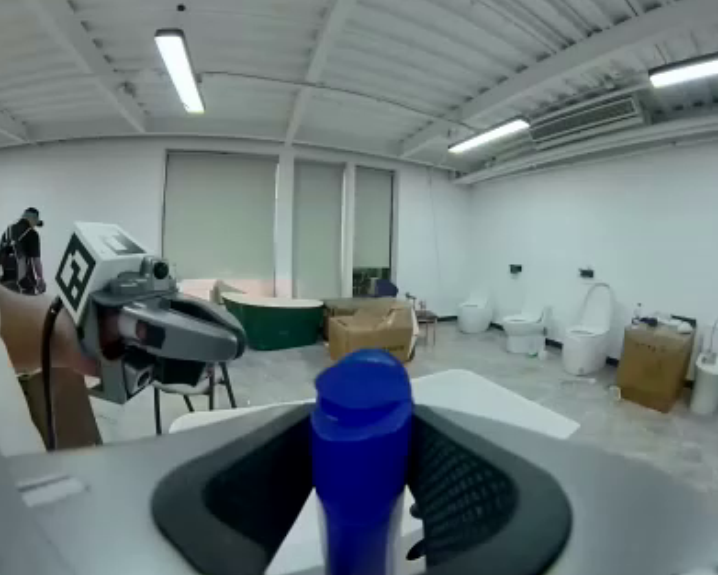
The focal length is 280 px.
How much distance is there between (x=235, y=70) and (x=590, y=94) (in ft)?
11.297

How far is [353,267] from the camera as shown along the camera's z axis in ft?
14.129

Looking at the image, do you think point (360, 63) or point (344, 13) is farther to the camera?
point (360, 63)

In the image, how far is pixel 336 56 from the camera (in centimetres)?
193.9

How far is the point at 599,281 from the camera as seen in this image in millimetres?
2703

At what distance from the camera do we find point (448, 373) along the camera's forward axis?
4.945ft

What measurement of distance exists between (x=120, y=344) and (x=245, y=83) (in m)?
3.116

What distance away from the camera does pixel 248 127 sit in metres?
3.185

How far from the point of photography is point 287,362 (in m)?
2.955

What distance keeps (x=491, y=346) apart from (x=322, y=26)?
389.8 centimetres

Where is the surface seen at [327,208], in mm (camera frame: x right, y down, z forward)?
(-474, -1189, 4068)

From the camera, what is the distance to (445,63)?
194.9cm

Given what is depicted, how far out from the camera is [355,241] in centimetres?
426.7

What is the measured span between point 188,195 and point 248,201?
33.39 inches

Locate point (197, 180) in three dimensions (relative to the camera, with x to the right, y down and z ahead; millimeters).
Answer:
(-2237, -1444, 3376)

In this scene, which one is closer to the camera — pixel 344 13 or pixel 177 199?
pixel 344 13

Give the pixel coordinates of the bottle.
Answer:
(362,517)

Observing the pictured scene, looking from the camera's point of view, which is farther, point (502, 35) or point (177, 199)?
point (177, 199)
